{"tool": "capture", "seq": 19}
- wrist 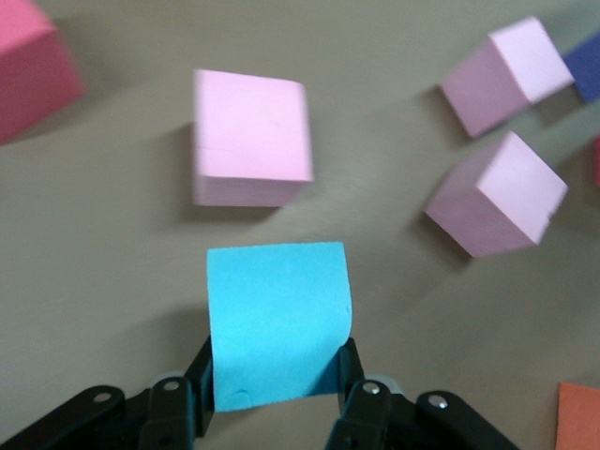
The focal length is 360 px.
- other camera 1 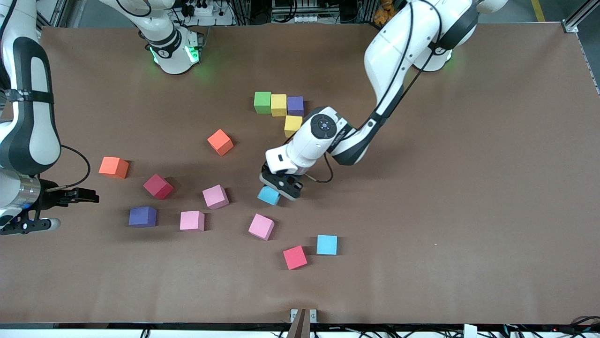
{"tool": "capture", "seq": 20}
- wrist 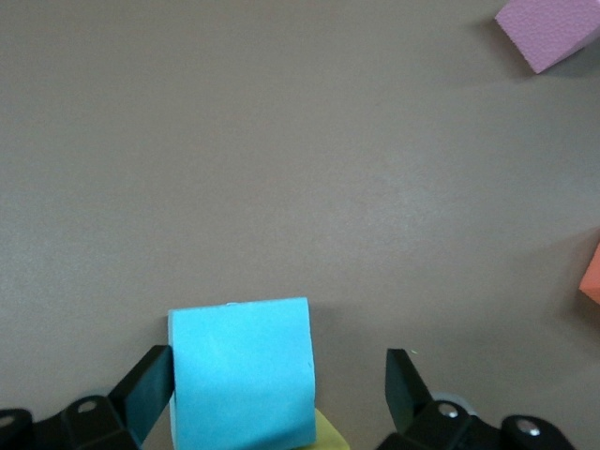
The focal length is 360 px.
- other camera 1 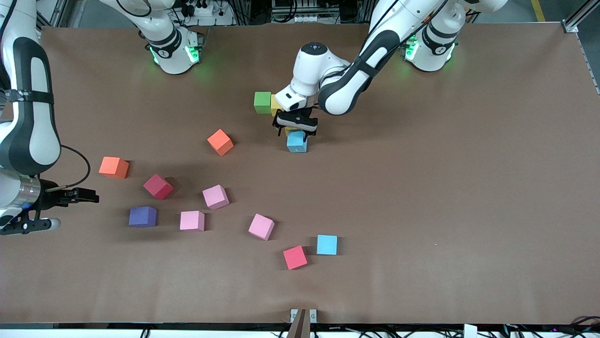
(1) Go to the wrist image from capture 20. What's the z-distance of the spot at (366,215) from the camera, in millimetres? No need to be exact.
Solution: About 239 millimeters from the camera.
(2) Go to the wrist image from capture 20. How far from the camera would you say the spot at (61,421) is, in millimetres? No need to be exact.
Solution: 100 millimeters from the camera.
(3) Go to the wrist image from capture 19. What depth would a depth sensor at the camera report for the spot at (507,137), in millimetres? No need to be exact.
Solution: About 262 millimeters.
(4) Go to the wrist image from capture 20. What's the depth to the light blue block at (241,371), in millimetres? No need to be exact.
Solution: Approximately 149 millimeters.
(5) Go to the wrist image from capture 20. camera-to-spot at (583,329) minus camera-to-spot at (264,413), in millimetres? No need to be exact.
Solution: The spot at (583,329) is 100 millimeters farther back.
